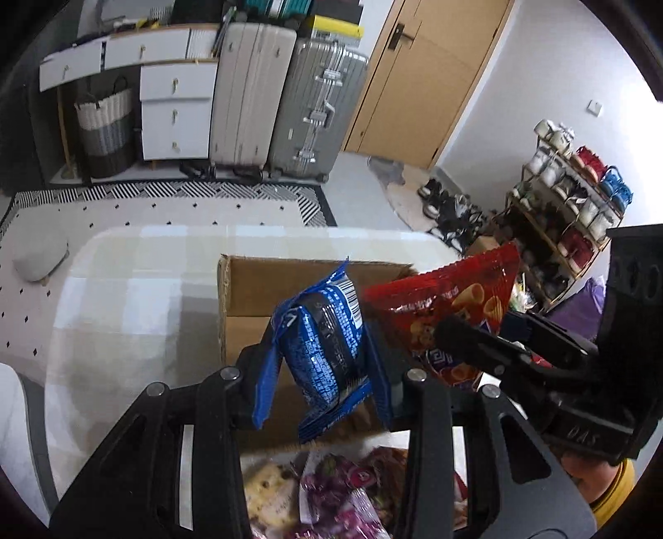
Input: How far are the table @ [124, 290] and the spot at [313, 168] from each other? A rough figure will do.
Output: 131 centimetres
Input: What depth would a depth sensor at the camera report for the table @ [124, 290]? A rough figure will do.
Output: 33 centimetres
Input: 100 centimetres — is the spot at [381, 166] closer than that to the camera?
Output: nope
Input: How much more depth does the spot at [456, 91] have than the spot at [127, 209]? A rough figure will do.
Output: 66 centimetres
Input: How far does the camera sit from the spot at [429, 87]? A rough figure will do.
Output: 167 centimetres
